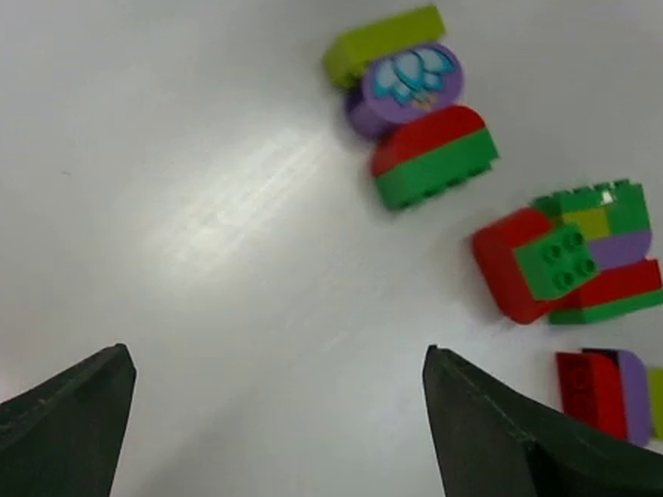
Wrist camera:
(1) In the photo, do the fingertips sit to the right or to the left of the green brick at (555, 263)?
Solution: left
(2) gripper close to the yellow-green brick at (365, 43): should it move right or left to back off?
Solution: left
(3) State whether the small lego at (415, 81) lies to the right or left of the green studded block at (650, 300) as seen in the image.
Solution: left
